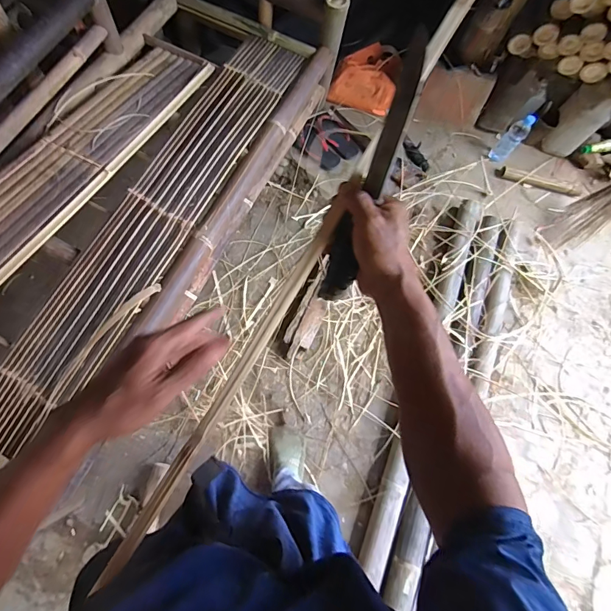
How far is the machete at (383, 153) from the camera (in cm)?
41.8
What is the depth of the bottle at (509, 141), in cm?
153.4
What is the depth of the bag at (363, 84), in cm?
167.3
